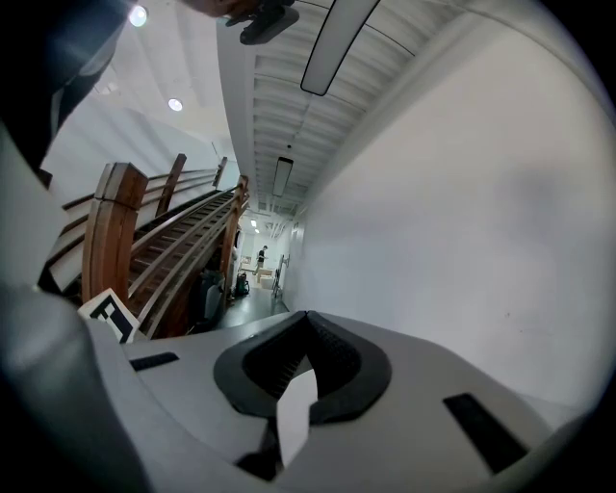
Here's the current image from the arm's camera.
Q1. Need depth of the surface at [303, 205] from the camera.
A1. 9.7 feet

Q2. Is it the surface at [213, 263] or the surface at [364, 215] that's farther from the camera?
A2. the surface at [213, 263]

Q3. Which is nearest the camera out of the surface at [428, 276] and the surface at [301, 298]?
A3. the surface at [428, 276]

Q4. Tell me if the surface at [310, 112] is nearer to the camera than 2 feet.
A4. nope

Q5. I need the actual distance from the surface at [303, 205] to the surface at [213, 263], not the on-screen one.
A5. 6.6 feet

